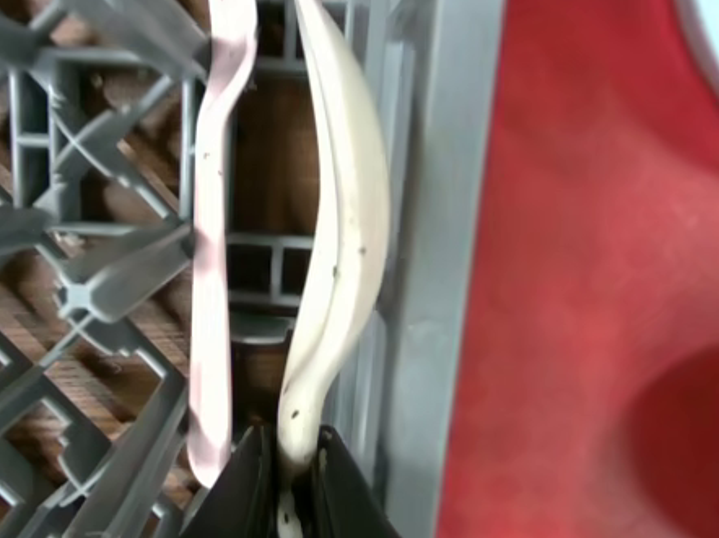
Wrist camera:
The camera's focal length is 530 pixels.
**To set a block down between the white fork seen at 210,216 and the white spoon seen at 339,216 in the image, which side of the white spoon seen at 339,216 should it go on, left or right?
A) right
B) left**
B

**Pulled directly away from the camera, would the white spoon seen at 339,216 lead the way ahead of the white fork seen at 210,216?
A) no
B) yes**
A

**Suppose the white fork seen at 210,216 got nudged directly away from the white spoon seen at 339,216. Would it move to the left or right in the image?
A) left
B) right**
A

